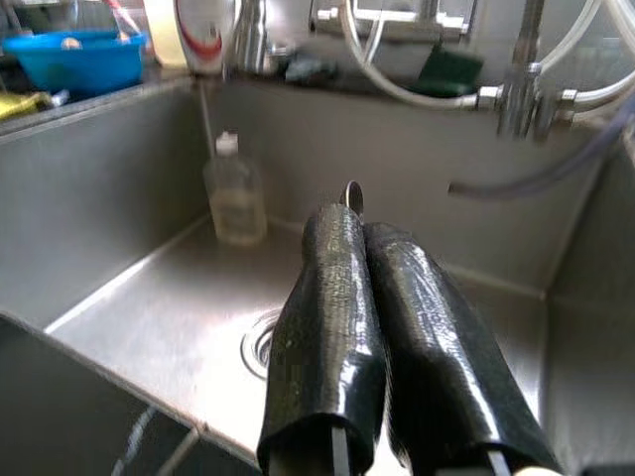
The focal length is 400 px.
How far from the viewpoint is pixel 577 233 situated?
400mm

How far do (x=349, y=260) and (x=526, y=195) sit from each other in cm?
44.2

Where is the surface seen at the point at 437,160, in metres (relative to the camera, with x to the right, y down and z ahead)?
(0.144, -0.084, 0.476)

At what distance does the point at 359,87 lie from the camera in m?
0.472

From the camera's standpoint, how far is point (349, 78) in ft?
1.618

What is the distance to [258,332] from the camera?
47.0 centimetres

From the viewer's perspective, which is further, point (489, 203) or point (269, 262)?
point (269, 262)

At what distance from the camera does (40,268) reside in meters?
0.442

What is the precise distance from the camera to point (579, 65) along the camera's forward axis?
391 mm

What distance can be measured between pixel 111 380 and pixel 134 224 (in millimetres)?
442

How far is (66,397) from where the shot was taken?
0.136 metres

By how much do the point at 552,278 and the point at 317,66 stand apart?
382mm

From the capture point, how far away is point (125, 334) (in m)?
0.468

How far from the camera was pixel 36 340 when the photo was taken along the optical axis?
6.12 inches

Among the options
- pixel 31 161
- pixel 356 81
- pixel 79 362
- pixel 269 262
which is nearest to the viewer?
pixel 79 362

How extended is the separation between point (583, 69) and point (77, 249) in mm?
588

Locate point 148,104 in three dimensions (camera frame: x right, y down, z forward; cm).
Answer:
(-21.9, -16.4, 51.7)

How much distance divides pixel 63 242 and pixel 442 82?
46.9 cm

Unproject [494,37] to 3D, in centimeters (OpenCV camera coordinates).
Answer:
(19.1, -20.7, 42.4)

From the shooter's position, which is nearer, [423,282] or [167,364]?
[423,282]

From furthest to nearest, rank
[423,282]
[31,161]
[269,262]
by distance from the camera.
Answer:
[269,262], [31,161], [423,282]

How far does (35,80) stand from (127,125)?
0.120 metres

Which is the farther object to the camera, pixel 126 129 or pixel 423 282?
pixel 126 129
